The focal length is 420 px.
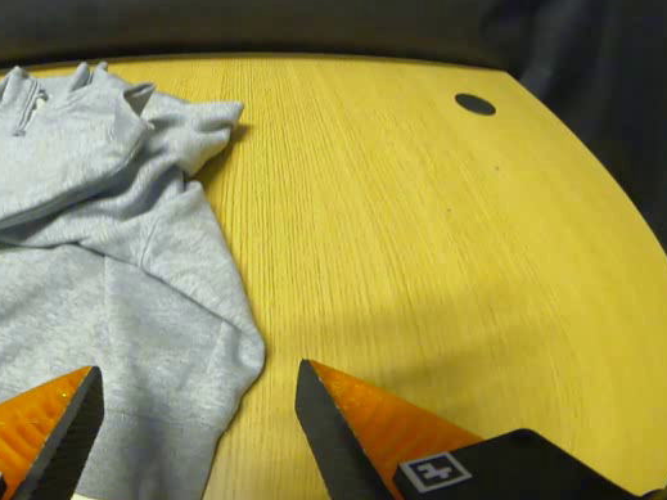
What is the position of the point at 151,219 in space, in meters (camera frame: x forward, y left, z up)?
(0.258, 0.122, 0.023)

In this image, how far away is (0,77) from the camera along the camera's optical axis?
0.423m

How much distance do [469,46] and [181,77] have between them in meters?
0.451

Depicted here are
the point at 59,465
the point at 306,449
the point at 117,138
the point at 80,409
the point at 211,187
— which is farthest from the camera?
the point at 211,187

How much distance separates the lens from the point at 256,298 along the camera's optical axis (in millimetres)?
258

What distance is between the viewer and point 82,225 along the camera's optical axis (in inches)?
9.85

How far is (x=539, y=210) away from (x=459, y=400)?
0.749 feet

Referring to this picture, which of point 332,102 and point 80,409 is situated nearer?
point 80,409

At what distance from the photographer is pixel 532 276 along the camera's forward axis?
30.7cm

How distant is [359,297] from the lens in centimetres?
27.1

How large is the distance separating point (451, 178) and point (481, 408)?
0.235 meters

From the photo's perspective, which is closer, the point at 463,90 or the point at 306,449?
the point at 306,449

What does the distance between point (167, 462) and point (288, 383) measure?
81 millimetres

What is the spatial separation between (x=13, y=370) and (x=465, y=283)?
30.4 centimetres

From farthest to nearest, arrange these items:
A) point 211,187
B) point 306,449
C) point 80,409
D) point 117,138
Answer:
point 211,187 → point 117,138 → point 306,449 → point 80,409

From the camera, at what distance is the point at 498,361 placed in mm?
251

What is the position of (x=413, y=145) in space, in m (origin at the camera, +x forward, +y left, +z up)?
(0.407, -0.086, 0.115)

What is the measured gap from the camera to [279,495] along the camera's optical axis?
0.176 m

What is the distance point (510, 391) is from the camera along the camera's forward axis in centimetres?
23.7

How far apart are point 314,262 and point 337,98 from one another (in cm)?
27.2

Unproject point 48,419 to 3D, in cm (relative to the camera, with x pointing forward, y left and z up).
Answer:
(9.0, 7.6, -6.1)

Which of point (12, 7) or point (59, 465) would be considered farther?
point (12, 7)

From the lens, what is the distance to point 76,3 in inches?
15.06
